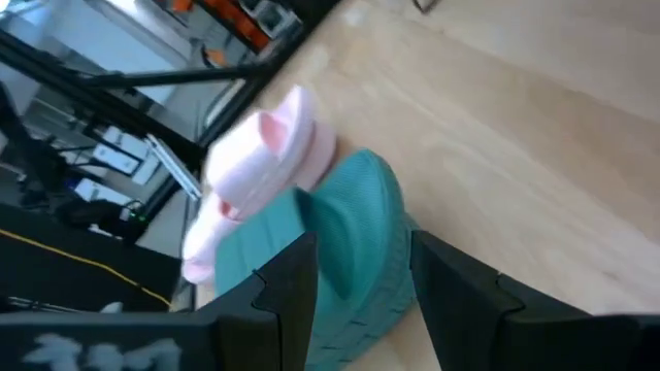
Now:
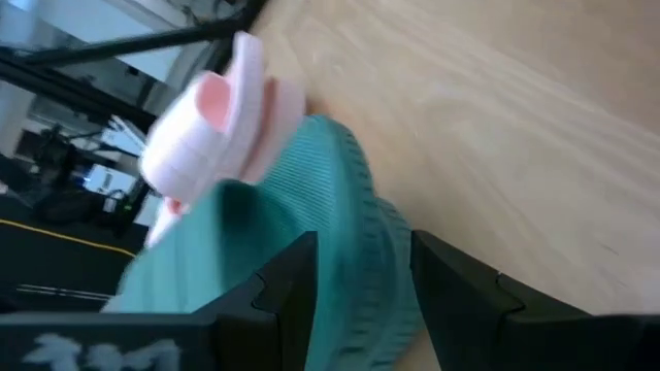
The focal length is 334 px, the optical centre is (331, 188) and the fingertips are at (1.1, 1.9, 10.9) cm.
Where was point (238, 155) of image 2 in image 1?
[285, 174]
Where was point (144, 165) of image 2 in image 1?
[210, 175]
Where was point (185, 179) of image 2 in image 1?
[242, 189]
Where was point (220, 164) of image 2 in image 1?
[271, 179]
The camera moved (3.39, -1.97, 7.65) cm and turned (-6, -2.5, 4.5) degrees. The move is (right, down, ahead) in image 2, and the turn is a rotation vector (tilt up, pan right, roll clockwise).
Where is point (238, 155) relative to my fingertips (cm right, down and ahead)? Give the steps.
Match in image 1: (285, 174)
Lens distortion: small
With the camera's turn undone = (285, 174) rotated by (6, 2.5, -4.5) degrees = (297, 142)
Shift in x = 297 − 238 = 59 px
Pixels from centre = 297 − 331 = -34 px
Depth = (focal length × move right − pixels from centre × move ahead) ÷ shift = (334 × 3.39 − (-34) × 7.65) ÷ 59 = (1132.26 − (-260.1)) ÷ 59 = 1392.36 ÷ 59 = 23.6 cm
Right of the camera = (x − centre x) × depth ÷ focal length = (238 − 331) × 23.6 ÷ 334 = -6.6 cm
Down from the camera = (y − centre y) × depth ÷ focal length = (155 − 188) × 23.6 ÷ 334 = -2.3 cm
From the fingertips = (right, down, depth) − fingertips = (-6.6, -2.3, 23.6) − (1.1, 1.9, 10.9) = (-7.7, -4.2, 12.7) cm
Between the fingers? no
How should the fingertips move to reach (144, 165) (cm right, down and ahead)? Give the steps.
Match in image 1: (210, 175)
Lens distortion: small
With the camera's turn undone = (210, 175) rotated by (6, 2.5, -4.5) degrees = (223, 149)
Shift in x = 223 − 144 = 79 px
Pixels from centre = 223 − 331 = -108 px
Depth = (focal length × move right − pixels from centre × move ahead) ÷ shift = (334 × 3.39 − (-108) × 7.65) ÷ 79 = (1132.26 − (-826.2)) ÷ 79 = 1958.46 ÷ 79 = 24.8 cm
Right of the camera = (x − centre x) × depth ÷ focal length = (144 − 331) × 24.8 ÷ 334 = -13.9 cm
Down from the camera = (y − centre y) × depth ÷ focal length = (165 − 188) × 24.8 ÷ 334 = -1.7 cm
From the fingertips = (right, down, depth) − fingertips = (-13.9, -1.7, 24.8) − (1.1, 1.9, 10.9) = (-15.0, -3.6, 13.9) cm
Between the fingers? no
